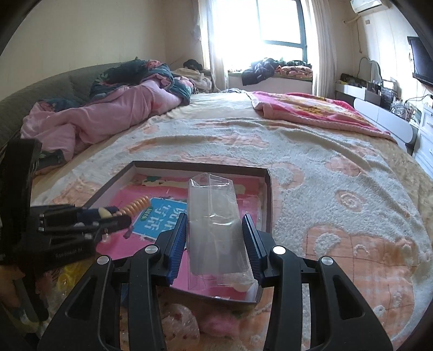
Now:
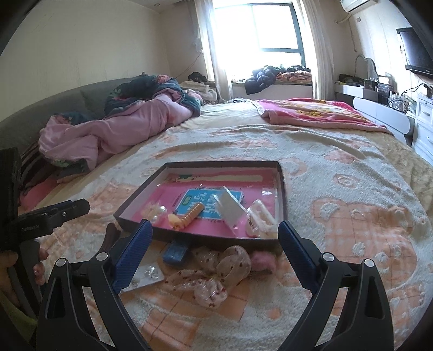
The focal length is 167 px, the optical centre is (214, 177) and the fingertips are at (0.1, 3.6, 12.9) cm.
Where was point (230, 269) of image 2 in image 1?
[172, 336]
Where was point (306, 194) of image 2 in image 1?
[300, 218]
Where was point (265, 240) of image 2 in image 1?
[234, 301]
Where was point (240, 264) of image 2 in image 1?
[183, 336]
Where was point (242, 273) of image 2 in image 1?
[187, 344]
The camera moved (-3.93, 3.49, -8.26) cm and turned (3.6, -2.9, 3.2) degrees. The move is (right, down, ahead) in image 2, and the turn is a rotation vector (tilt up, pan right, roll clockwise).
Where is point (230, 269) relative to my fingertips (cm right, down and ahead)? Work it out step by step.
In image 1: (172, 336)
Lens distortion: too large to triangulate
Depth by eye ≈ 15.9 cm
Right of the camera ≈ 1.7 cm
Down from the camera ≈ 9.9 cm
Offset = (right, down, depth) − fingertips = (1.7, 9.9, 15.9) − (0.1, 3.6, 12.9) = (1.6, 6.3, 3.0) cm
Is that point where the fingertips would close? no
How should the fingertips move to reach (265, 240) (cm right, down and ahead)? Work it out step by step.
In image 1: (234, 301)
Lens distortion: too large to triangulate
Depth by eye ≈ 18.9 cm
Right of the camera ≈ 6.3 cm
Down from the camera ≈ 7.8 cm
Offset = (right, down, depth) − fingertips = (6.3, 7.8, 18.9) − (0.1, 3.6, 12.9) = (6.2, 4.2, 6.0) cm
Is that point where the fingertips would close? no
